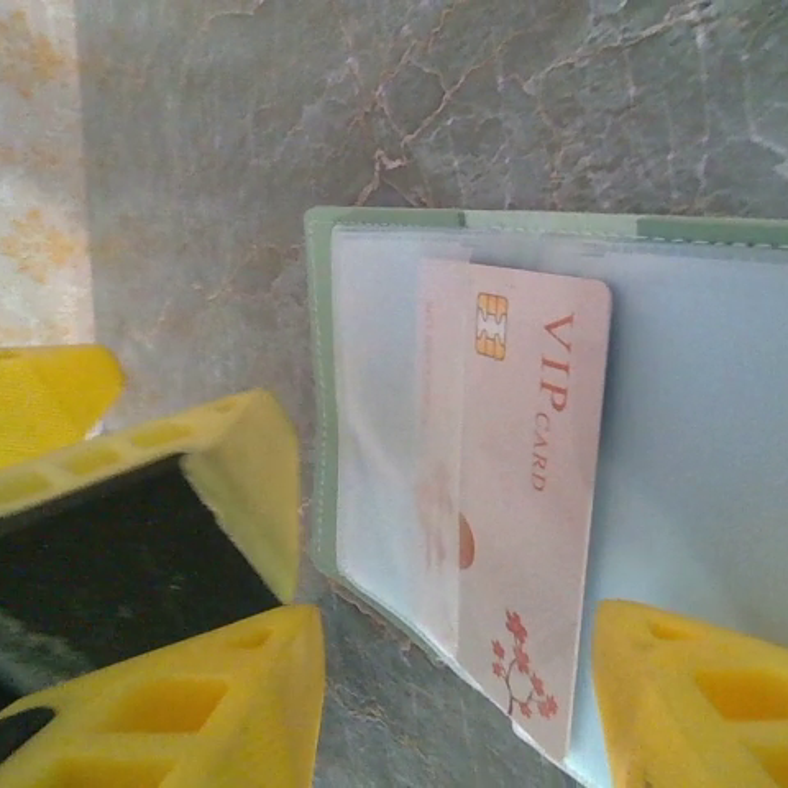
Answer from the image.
### Is the pale pink card at x=526, y=493 located at the right of the gripper, in this picture? (yes/no)
Yes

### What's the distance between the gripper's fingertips and the wallet at x=775, y=429? Tell me briefly.
It's 0.052 meters.

### How much reach is still needed along the approach axis to get level with the pale pink card at x=526, y=493? Tell me briefly.
0.029 meters more.

